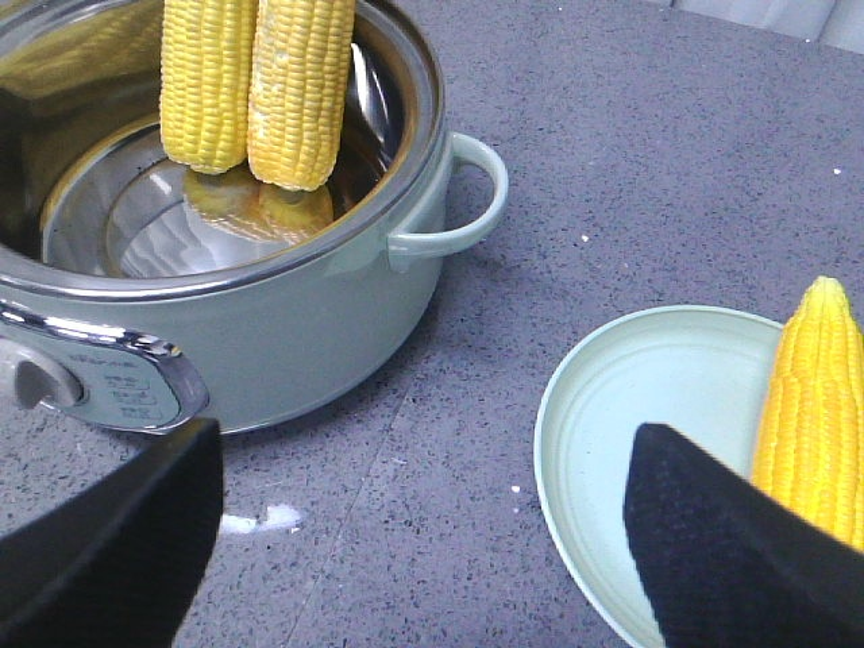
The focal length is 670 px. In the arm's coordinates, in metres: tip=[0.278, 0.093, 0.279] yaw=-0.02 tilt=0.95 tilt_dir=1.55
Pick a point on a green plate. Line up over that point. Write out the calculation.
Green plate: at (635, 393)
Going straight down, the gripper lands at: (422, 634)
Error right in the image ≈ 0.114 m
Error up in the image ≈ 0.118 m
Image right, in the arm's axes = (cos(yaw), sin(yaw)) = (cos(-0.02), sin(-0.02)) = (1.000, -0.020)
Image up, in the arm's axes = (-sin(yaw), cos(yaw)) = (0.020, 1.000)
Move = error right × image right + error up × image up = 0.114 × (1.000, -0.020) + 0.118 × (0.020, 1.000) = (0.116, 0.116) m
Target = tip + move = (0.278, 0.093) + (0.116, 0.116) = (0.394, 0.209) m
Distance to move = √(0.116² + 0.116²) = 0.164 m
Lined up to begin with (within 0.02 m)? 0.164 ≥ 0.02, so no
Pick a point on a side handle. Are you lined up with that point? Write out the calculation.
Side handle: at (473, 191)
Going straight down, the gripper lands at: (422, 634)
Error right in the image ≈ 0.032 m
Error up in the image ≈ 0.279 m
Image right, in the arm's axes = (cos(yaw), sin(yaw)) = (cos(-0.02), sin(-0.02)) = (1.000, -0.020)
Image up, in the arm's axes = (-sin(yaw), cos(yaw)) = (0.020, 1.000)
Move = error right × image right + error up × image up = 0.032 × (1.000, -0.020) + 0.279 × (0.020, 1.000) = (0.038, 0.278) m
Target = tip + move = (0.278, 0.093) + (0.038, 0.278) = (0.316, 0.371) m
Distance to move = √(0.038² + 0.278²) = 0.281 m
Lined up (within 0.02 m)? 0.281 ≥ 0.02, so no
